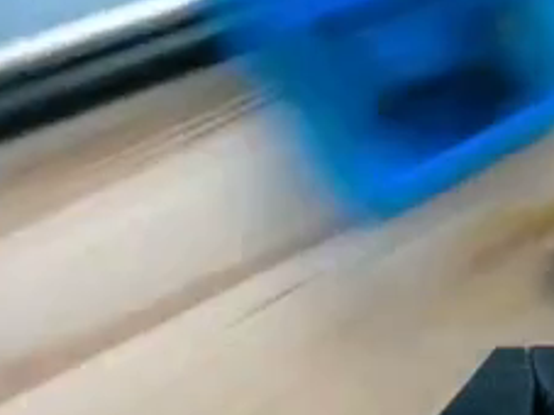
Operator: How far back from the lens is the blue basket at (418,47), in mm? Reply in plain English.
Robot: In camera coordinates, the blue basket at (418,47) has a depth of 371 millimetres.
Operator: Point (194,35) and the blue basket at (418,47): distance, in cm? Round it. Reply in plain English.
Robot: From point (194,35) to the blue basket at (418,47) it is 10 centimetres.
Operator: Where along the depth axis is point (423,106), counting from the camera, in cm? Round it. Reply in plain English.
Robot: From where the picture was taken, point (423,106) is about 35 centimetres away.
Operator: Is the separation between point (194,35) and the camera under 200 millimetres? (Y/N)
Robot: N
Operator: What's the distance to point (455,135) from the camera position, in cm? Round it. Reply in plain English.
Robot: Looking through the camera, point (455,135) is about 35 centimetres away.
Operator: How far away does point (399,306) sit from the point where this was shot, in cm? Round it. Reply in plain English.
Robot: From where the picture was taken, point (399,306) is about 31 centimetres away.
